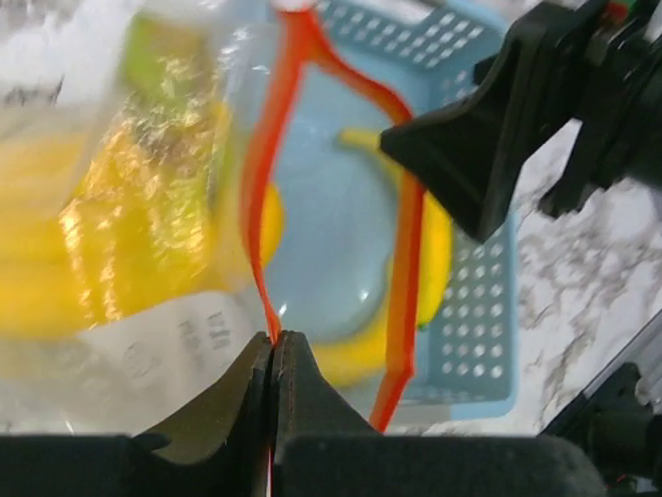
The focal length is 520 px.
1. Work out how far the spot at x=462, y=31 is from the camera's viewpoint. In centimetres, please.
41.7 centimetres
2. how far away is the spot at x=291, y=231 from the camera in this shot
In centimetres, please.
38.3 centimetres
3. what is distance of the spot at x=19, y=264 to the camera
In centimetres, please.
27.5 centimetres
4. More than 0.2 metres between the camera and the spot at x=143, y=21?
Yes
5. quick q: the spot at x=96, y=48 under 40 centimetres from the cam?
Yes
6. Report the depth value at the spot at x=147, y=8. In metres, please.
0.346 metres
